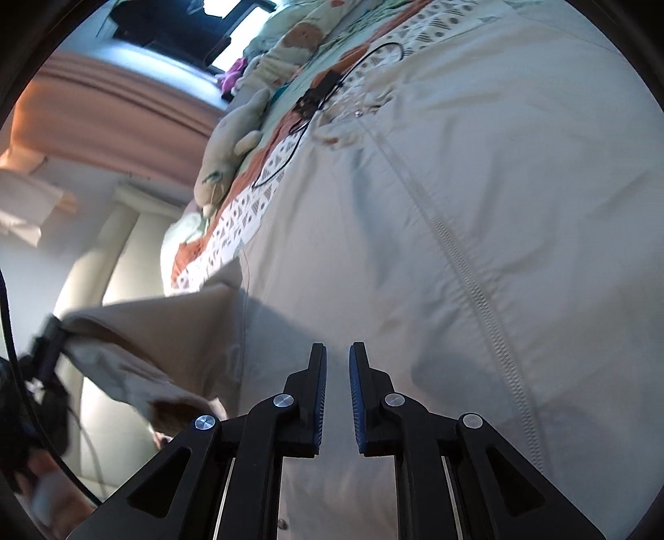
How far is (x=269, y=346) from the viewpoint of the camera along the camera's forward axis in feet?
0.96

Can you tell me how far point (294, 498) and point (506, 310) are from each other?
23.6 centimetres

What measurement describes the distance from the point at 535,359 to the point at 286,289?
267 mm

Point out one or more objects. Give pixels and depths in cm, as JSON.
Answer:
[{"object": "large beige jacket", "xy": [435, 208], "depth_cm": 18.6}]

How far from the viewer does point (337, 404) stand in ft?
0.63

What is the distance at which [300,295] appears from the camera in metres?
0.28

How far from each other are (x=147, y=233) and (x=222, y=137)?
2.591 feet

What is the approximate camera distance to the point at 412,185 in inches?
8.38

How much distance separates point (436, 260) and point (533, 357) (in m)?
0.10

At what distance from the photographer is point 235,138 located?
0.92 m

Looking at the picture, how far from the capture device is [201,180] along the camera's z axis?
922 mm

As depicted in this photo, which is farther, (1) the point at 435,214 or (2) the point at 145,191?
(2) the point at 145,191

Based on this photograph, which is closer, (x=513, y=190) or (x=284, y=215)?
(x=513, y=190)

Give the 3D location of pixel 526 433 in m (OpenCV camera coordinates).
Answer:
(0.099, 0.076, 0.088)

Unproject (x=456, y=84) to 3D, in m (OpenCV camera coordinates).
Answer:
(0.140, -0.231, 0.202)

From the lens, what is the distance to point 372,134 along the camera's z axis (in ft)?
0.94

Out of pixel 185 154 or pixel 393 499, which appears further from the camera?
pixel 185 154

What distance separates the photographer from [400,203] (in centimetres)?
21.6
